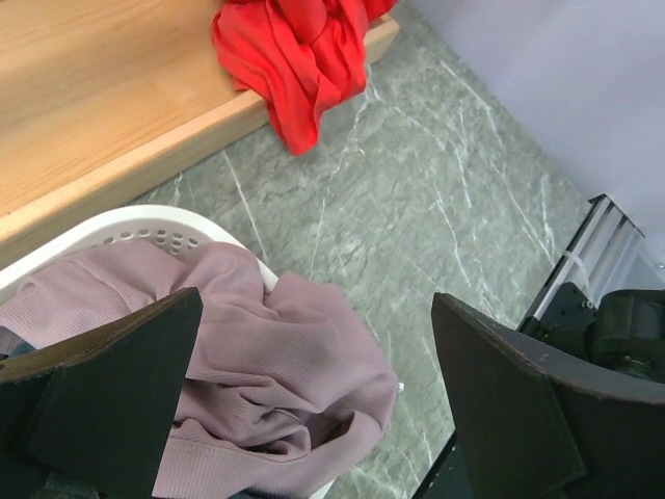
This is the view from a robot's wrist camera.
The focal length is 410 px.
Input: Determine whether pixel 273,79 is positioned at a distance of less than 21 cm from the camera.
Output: no
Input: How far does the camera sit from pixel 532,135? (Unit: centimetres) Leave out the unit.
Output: 61.0
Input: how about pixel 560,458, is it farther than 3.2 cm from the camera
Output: yes
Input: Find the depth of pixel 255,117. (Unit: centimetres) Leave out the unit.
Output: 40.5
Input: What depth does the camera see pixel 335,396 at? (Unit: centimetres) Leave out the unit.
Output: 23.4
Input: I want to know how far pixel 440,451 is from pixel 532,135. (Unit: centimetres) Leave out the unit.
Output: 47.1
